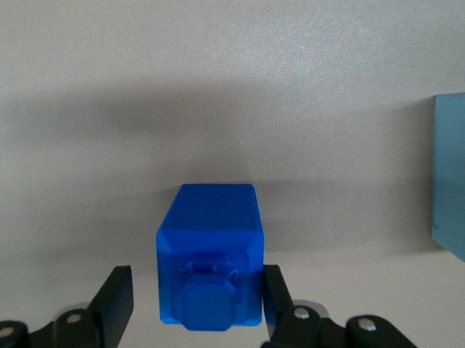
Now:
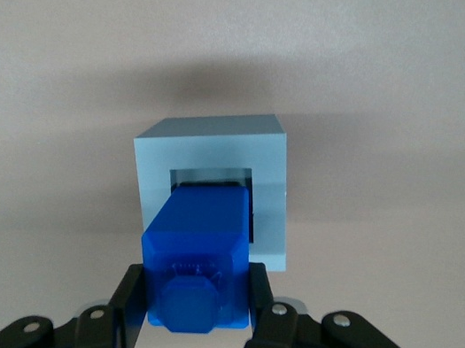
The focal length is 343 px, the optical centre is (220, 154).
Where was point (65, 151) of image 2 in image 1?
[281, 155]
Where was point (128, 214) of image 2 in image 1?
[364, 238]
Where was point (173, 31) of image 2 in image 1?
out of view
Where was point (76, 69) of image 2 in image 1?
[308, 33]
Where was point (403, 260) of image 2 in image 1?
out of view
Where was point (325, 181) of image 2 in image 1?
out of view
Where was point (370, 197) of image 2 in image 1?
out of view
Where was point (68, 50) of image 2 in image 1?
[298, 7]
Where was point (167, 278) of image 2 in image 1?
moved
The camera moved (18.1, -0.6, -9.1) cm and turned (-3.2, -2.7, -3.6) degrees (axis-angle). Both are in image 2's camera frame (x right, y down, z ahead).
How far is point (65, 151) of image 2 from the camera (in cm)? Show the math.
Match in image 1: (281, 155)
Lens distortion: small
Corrected for the turn = (281, 155) rotated by (3.2, 2.7, 3.6) degrees = (298, 140)
Parallax in x = 298 - 65 = 233 px
Pixels from centre = 298 - 220 = 78 px
Depth = (focal length * move right - pixels from centre * move ahead) / parallax = (343 * 18.1 - 78 * (-9.1)) / 233 = (6208.3 - (-709.8)) / 233 = 6918.1 / 233 = 29.7 cm
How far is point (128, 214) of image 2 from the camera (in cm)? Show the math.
Match in image 1: (364, 238)
Lens distortion: small
Corrected for the turn = (364, 238) rotated by (3.2, 2.7, 3.6) degrees = (376, 229)
Parallax in x = 376 - 128 = 248 px
Pixels from centre = 376 - 220 = 156 px
Depth = (focal length * move right - pixels from centre * move ahead) / parallax = (343 * 18.1 - 156 * (-9.1)) / 248 = (6208.3 - (-1419.6)) / 248 = 7627.9 / 248 = 30.8 cm
